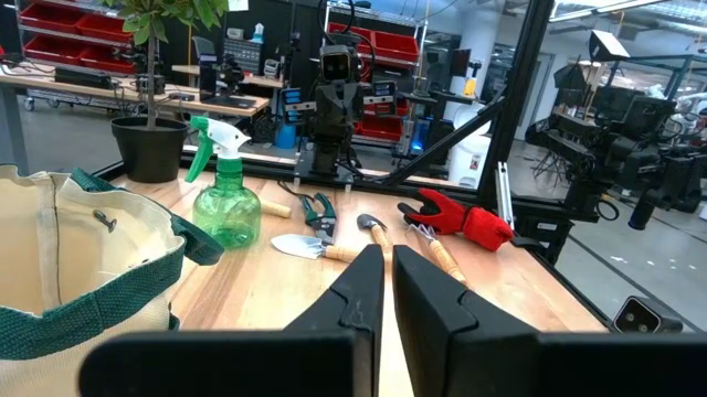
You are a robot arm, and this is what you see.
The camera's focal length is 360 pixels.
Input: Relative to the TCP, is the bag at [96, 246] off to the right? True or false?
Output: False.
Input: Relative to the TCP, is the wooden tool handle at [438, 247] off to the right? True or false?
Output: True.
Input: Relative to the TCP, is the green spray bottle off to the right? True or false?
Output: False.
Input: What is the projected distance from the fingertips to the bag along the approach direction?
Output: 135 millimeters.
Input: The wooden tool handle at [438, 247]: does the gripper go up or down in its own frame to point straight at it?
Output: Down.
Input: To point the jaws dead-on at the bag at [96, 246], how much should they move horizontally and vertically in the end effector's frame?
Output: 201 millimeters left, 64 millimeters down.
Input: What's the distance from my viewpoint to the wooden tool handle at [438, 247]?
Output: 524 millimeters.
